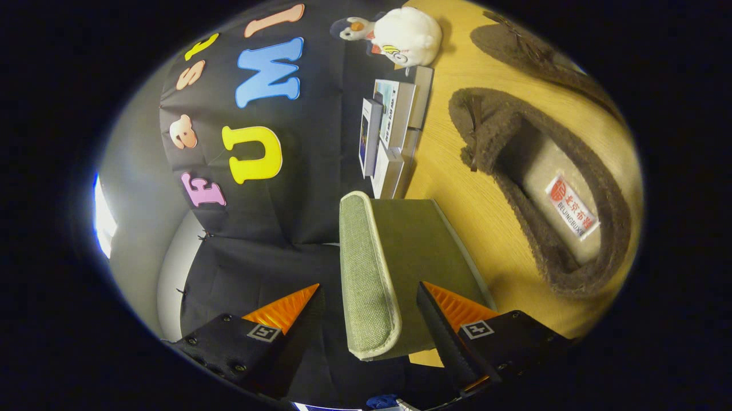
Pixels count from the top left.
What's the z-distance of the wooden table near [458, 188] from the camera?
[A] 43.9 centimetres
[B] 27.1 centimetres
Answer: B
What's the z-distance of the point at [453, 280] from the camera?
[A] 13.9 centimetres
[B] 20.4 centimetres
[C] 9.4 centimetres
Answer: B
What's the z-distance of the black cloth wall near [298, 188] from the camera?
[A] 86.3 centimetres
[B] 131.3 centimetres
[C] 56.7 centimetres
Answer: A
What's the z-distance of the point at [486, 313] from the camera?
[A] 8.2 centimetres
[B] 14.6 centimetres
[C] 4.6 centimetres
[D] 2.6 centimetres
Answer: A
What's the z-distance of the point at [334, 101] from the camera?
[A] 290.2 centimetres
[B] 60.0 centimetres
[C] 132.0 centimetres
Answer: B
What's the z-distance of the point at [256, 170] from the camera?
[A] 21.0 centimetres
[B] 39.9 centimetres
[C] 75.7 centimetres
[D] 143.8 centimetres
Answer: C
